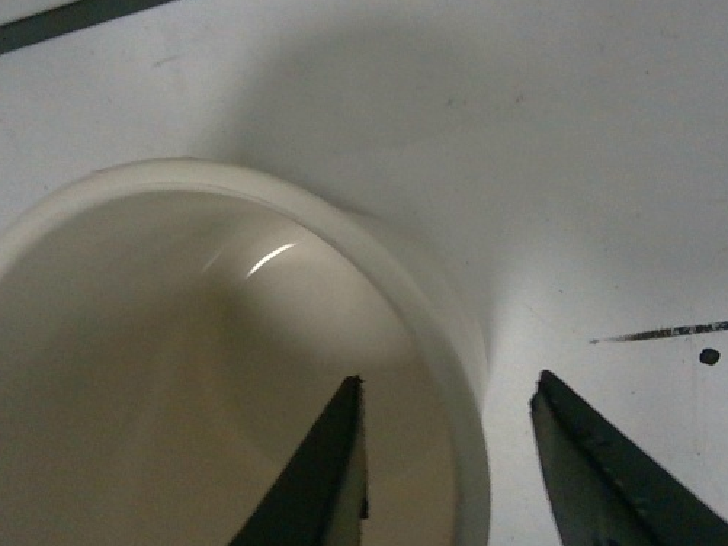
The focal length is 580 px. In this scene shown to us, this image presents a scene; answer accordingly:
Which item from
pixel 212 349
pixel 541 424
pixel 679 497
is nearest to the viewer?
pixel 679 497

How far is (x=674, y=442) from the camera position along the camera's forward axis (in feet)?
0.494

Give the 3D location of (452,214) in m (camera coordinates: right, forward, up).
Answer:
(0.025, 0.160, 0.016)

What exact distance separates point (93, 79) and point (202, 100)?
40mm

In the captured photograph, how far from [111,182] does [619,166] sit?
0.122 metres

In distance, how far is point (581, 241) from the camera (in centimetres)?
15.2

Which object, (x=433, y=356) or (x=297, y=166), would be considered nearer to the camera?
(x=433, y=356)

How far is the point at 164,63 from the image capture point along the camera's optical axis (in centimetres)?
17.8

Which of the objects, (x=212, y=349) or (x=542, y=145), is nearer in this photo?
(x=542, y=145)

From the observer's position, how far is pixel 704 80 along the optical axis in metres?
0.143

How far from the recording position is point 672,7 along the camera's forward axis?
143 mm

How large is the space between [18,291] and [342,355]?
0.089m

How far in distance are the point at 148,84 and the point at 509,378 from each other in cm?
14.0

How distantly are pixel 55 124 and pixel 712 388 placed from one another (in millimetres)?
211

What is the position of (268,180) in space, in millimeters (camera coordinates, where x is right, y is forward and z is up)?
(-14, 85, 14)

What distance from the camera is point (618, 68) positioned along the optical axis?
14.7 cm

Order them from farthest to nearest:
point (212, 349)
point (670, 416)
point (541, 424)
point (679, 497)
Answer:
point (212, 349)
point (670, 416)
point (541, 424)
point (679, 497)

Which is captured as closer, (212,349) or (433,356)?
(433,356)

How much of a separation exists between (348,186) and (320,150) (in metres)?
0.014

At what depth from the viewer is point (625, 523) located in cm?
6.4

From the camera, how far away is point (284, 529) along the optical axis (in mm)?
69

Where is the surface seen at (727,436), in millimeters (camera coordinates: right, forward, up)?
(94, 147, -42)

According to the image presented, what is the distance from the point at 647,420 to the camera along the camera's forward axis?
152mm
